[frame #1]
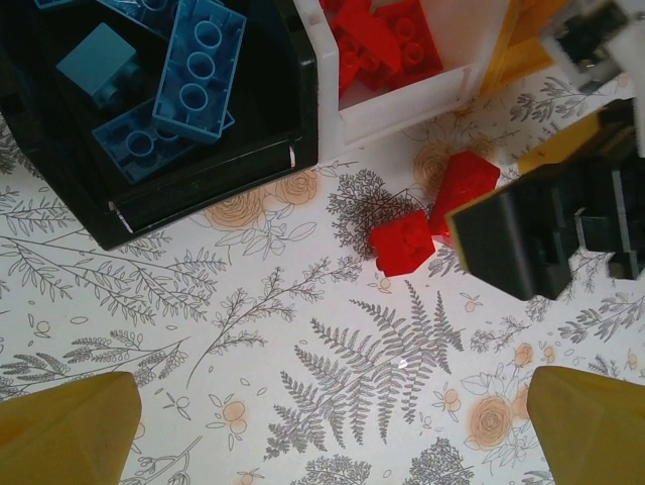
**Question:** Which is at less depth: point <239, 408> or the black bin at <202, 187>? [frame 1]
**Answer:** the black bin at <202, 187>

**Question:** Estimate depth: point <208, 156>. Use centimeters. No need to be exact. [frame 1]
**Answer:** approx. 21 centimetres

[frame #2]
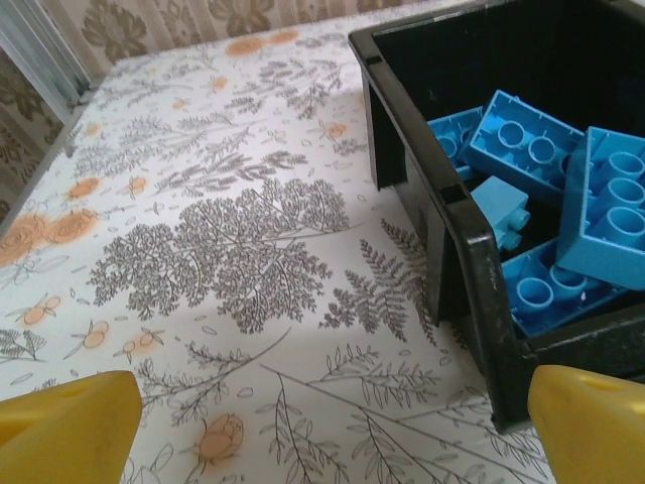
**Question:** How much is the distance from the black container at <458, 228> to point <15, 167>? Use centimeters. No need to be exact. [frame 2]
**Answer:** approx. 44 centimetres

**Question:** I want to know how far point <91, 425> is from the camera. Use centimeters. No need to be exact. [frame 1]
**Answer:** approx. 8 centimetres

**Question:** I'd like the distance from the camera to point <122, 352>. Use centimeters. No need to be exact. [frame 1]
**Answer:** approx. 22 centimetres

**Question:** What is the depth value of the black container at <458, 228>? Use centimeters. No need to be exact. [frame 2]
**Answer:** approx. 11 centimetres

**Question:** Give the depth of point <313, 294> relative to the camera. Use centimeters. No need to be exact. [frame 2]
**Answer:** approx. 20 centimetres

